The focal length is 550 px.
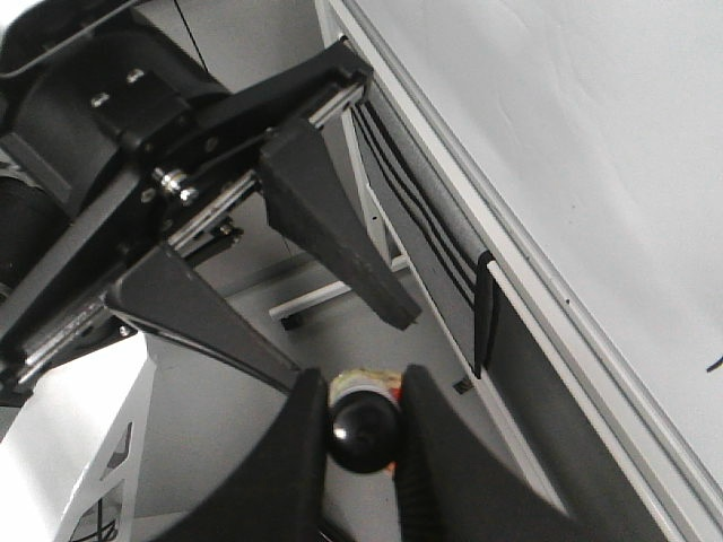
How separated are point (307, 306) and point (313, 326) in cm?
6.3

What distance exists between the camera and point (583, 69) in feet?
0.863

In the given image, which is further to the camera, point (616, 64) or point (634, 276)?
point (634, 276)

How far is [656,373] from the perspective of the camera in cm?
30.3

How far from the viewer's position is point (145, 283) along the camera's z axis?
16.0cm

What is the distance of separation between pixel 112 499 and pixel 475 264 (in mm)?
423

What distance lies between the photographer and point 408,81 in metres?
0.520

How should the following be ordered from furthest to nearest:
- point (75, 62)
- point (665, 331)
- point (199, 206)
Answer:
point (665, 331) > point (199, 206) > point (75, 62)

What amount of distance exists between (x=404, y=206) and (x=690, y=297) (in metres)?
0.478

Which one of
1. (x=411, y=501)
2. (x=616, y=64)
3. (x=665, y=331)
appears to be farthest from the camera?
(x=665, y=331)

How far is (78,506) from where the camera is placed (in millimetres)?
503

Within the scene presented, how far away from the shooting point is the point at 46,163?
0.172 meters

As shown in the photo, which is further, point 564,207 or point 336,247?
point 564,207

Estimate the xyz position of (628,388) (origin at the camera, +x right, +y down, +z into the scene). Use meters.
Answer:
(0.156, 0.077, 0.331)

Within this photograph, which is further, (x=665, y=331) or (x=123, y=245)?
(x=665, y=331)

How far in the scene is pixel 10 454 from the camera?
530 millimetres

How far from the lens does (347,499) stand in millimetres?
1134

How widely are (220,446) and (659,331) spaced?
1.130 metres

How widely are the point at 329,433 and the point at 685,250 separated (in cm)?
21.1

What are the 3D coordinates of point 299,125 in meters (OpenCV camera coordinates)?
(-0.022, -0.045, 0.186)

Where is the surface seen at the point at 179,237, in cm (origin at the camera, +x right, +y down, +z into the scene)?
(-6.4, -0.7, 18.8)

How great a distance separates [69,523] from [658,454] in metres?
0.489

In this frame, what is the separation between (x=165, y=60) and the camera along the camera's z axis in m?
0.173
